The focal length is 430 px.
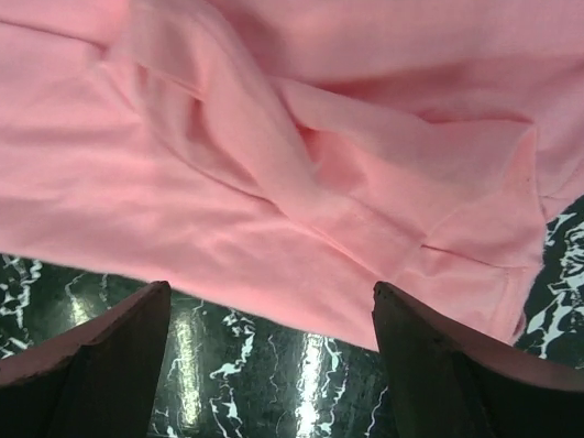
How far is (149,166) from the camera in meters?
0.200

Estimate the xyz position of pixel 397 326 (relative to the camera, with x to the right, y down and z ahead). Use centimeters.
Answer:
(3.0, 3.0, 12.2)

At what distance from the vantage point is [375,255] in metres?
0.206

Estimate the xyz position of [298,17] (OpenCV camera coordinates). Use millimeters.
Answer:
(2, -80, 173)

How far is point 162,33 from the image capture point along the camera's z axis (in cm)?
17.0

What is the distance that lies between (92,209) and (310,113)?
0.120 meters

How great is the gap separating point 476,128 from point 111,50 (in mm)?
153

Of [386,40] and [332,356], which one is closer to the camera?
[386,40]

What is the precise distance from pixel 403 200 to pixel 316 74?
63mm

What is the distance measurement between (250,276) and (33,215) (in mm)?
121

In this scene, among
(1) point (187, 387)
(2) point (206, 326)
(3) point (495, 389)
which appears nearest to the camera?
(3) point (495, 389)

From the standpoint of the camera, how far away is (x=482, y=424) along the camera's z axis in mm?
73

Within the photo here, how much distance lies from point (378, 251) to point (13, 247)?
0.641 feet

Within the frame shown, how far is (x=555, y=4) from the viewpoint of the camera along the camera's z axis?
15.3 centimetres

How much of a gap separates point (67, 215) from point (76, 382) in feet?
0.534

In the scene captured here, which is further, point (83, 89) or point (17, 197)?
point (17, 197)

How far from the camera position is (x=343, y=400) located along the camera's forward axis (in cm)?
27.6

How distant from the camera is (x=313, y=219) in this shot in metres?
0.199

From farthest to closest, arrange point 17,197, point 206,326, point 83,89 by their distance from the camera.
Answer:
point 206,326
point 17,197
point 83,89

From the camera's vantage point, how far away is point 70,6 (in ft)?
0.564

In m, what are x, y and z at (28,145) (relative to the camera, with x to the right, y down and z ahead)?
(-0.128, -0.036, 0.204)

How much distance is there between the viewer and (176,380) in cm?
28.1

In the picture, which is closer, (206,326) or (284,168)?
(284,168)
